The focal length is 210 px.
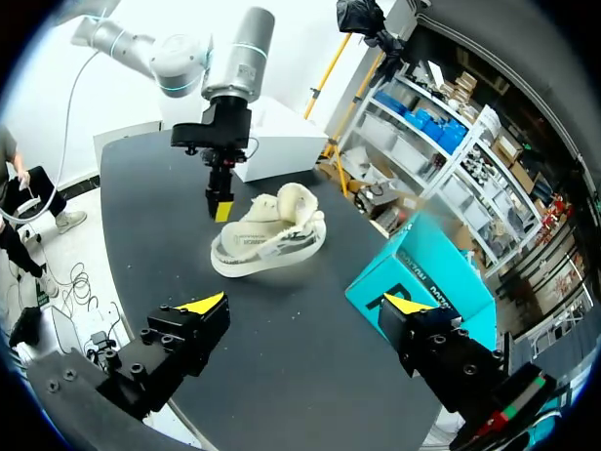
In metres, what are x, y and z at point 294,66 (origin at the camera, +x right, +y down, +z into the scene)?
(-0.070, -1.439, 1.468)

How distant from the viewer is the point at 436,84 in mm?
1548

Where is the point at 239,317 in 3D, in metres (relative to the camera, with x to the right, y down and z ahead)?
(-0.101, 0.151, 0.305)

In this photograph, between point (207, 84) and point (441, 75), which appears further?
point (441, 75)

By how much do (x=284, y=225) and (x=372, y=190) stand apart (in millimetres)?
1652

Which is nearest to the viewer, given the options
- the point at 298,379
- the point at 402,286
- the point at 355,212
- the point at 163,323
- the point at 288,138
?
the point at 163,323

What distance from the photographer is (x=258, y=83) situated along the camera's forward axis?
9.93 inches

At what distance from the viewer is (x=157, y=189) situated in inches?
15.78

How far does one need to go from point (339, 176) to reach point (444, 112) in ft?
4.98

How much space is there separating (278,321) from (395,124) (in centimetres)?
256.2

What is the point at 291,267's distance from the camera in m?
0.41

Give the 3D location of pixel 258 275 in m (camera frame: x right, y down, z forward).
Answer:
(-0.080, 0.094, 0.374)

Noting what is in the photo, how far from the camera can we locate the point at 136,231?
315 millimetres

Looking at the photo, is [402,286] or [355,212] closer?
[402,286]

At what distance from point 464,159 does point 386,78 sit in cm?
110.8

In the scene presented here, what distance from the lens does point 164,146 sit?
507 millimetres

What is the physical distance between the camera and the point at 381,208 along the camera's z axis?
178.2 cm

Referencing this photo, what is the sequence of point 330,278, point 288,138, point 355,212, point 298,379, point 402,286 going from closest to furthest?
point 298,379 → point 402,286 → point 330,278 → point 288,138 → point 355,212

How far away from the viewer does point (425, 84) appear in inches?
60.40

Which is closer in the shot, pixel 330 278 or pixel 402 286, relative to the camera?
pixel 402 286

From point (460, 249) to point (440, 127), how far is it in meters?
1.30

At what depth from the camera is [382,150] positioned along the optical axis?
6.639ft

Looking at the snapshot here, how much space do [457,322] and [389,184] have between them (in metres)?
2.29
